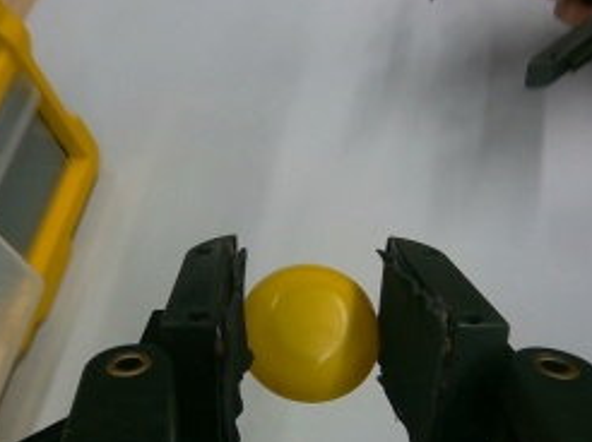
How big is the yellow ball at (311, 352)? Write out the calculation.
Actual span: about 2.4 cm
Edge pixels: (311, 265), (311, 402)
Span in pixels = 402 - 265 = 137 px
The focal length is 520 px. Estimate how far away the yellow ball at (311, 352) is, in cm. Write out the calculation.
Distance from the camera = focal length * actual span / span in pixels = 520 * 2.4 / 137 = 9.1 cm
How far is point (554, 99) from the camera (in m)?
0.374
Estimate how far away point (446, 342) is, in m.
0.071
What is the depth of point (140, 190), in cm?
37.7
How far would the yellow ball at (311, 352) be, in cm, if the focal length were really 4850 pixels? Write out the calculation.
Distance from the camera = focal length * actual span / span in pixels = 4850 * 2.4 / 137 = 85.0 cm
